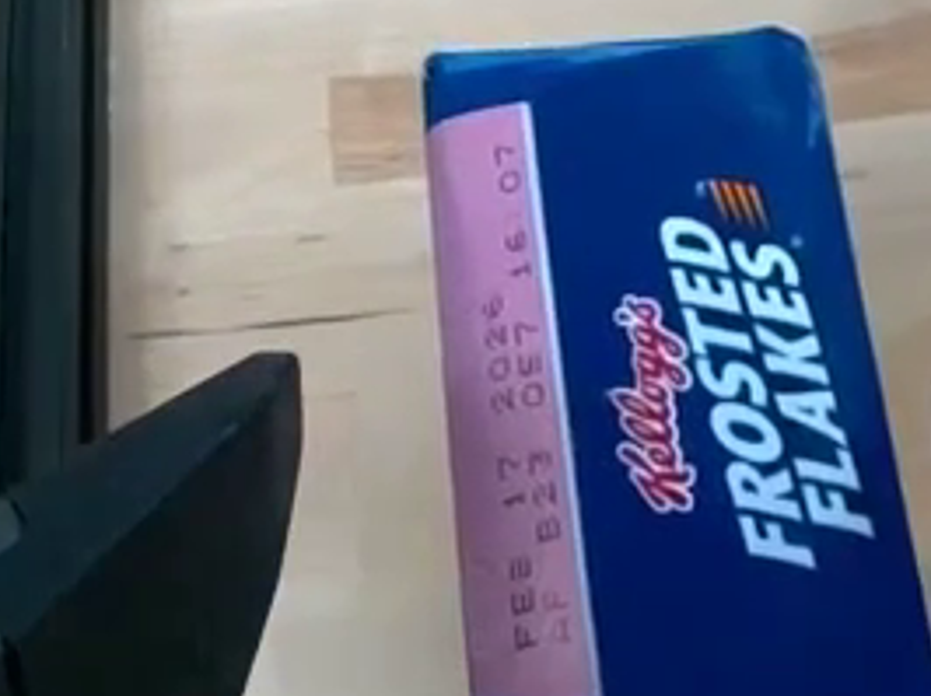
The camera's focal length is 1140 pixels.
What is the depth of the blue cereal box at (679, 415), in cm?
10.7
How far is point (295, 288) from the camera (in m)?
0.238
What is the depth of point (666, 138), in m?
0.112
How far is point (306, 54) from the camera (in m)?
0.253
